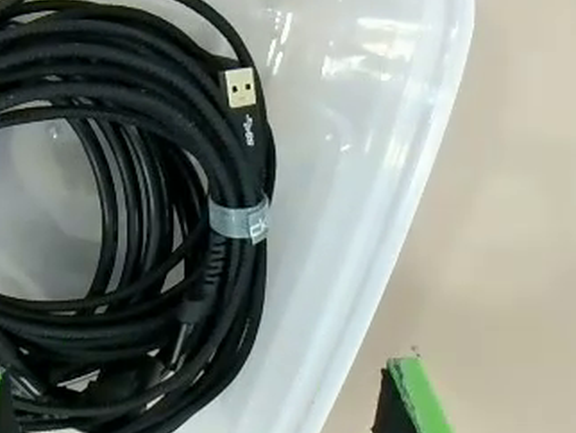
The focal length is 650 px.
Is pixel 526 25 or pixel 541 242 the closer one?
pixel 526 25

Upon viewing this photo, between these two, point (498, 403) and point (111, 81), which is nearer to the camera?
point (111, 81)

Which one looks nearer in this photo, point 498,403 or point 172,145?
point 172,145

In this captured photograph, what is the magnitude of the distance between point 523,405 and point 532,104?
18.0 centimetres

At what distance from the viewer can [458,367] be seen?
34.6 centimetres

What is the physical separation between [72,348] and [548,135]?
24.7 cm

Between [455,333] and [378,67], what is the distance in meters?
0.184

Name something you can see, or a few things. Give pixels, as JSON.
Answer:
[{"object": "clear plastic bin", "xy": [378, 165]}]

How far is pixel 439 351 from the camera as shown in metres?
0.339

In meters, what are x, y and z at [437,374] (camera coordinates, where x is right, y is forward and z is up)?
(0.084, 0.344, -0.085)

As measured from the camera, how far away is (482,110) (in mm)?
301

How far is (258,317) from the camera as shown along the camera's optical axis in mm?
229

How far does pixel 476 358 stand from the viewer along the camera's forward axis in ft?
1.138

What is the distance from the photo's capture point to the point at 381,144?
0.184m

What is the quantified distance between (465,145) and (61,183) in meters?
0.186

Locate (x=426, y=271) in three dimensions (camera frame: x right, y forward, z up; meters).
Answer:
(0.070, 0.322, -0.027)

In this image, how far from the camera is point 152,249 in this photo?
0.237 m

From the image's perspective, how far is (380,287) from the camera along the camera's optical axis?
0.188 m
